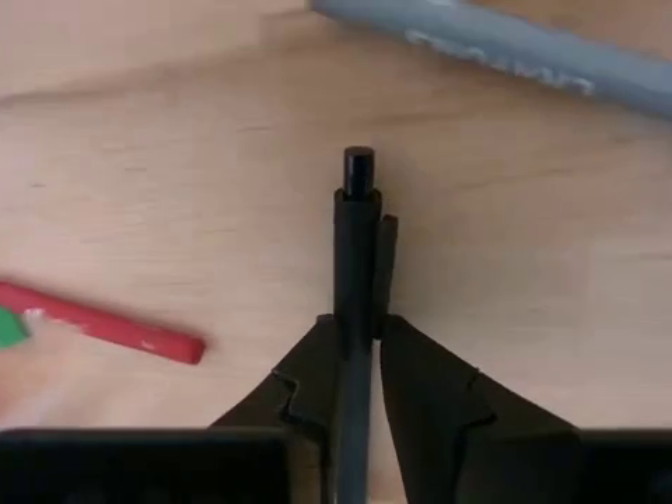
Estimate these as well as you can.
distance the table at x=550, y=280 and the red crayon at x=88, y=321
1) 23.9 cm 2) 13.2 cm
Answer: 2
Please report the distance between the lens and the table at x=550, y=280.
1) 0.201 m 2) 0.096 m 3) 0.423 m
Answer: 2
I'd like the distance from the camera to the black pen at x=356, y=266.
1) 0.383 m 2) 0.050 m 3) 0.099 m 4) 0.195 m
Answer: 3
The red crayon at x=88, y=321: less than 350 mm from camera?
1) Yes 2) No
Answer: 1
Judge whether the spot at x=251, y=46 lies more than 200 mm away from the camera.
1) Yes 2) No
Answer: 2
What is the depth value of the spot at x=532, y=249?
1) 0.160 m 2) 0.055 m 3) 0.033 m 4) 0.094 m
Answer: 4
